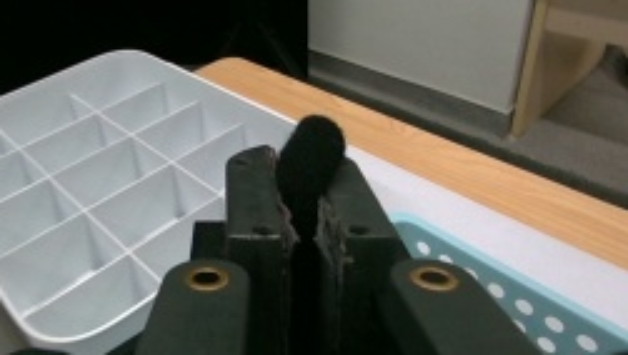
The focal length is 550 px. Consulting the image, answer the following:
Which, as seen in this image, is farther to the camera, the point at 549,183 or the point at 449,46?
the point at 449,46

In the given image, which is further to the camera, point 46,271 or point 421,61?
point 421,61

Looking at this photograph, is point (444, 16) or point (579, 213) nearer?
point (579, 213)

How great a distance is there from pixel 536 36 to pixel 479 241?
116.7 centimetres

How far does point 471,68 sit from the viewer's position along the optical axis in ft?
5.201

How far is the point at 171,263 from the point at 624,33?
130.2 cm

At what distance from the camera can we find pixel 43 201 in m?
0.412

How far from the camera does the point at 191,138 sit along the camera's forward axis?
504 millimetres

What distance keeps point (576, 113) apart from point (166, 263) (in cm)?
159.3

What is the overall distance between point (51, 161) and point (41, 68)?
33.07 inches

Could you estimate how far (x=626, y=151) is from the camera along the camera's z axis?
154.2cm

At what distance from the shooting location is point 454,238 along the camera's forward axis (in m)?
0.314

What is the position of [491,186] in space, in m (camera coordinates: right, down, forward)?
(0.155, 0.007, 0.510)

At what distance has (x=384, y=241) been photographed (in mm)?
78

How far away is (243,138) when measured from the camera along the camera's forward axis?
47.0 cm

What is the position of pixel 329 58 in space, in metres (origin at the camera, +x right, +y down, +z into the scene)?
(0.046, -0.414, 1.904)

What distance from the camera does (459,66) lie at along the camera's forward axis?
5.263ft
